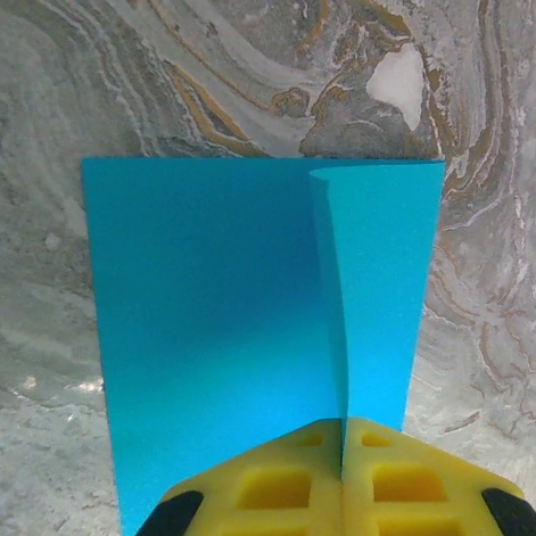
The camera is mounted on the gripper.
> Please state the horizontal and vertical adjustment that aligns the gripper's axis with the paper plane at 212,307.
It's 2.9 centimetres left and 2.1 centimetres up.
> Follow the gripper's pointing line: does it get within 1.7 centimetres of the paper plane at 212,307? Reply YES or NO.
NO
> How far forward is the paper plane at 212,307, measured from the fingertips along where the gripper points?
Around 2.0 centimetres forward.
